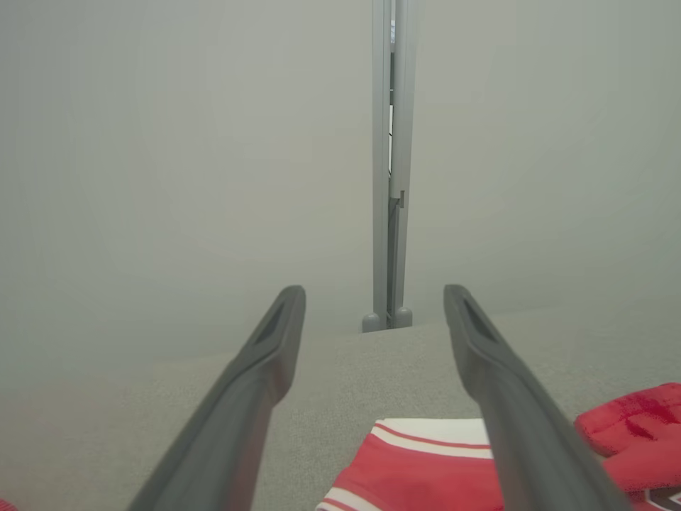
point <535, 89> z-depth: 0.63 meters
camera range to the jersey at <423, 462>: 0.24 meters
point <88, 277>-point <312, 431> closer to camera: point <312, 431>
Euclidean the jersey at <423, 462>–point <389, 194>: 0.51 meters
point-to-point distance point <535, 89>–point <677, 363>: 0.52 meters
